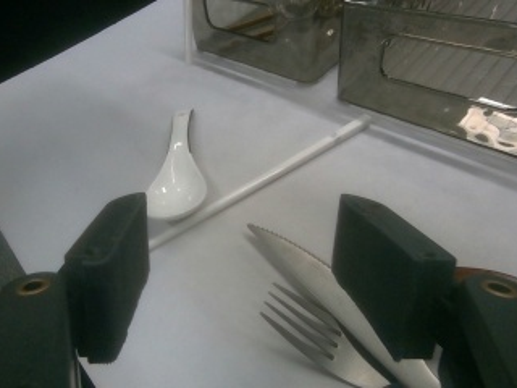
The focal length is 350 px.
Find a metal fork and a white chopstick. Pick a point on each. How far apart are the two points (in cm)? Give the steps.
Metal fork: at (332, 353), depth ≈ 15.9 cm
White chopstick: at (359, 125), depth ≈ 25.0 cm
Offset in the image plane ≈ 13.2 cm
Depth offset = 25.0 − 15.9 = 9.1 cm
Total distance = √(offset in the image plane² + depth offset²) = √(13.2² + 9.1²) = 16.0 cm
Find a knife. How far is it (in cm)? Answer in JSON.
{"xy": [309, 270], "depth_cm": 18.2}
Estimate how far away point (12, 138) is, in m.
0.335
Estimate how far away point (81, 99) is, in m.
0.357
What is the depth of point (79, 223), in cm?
24.6
